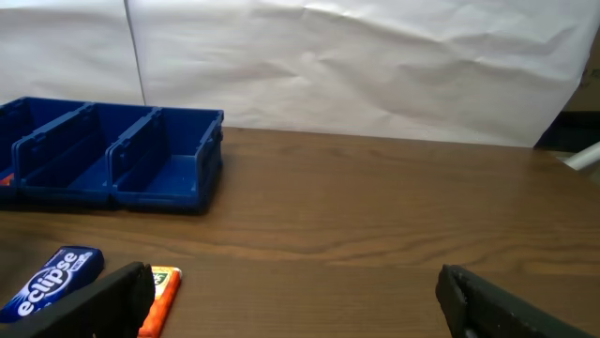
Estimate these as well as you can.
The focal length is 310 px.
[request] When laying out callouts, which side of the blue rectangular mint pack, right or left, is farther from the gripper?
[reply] Left
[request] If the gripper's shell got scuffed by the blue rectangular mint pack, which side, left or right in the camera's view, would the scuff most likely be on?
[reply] Left
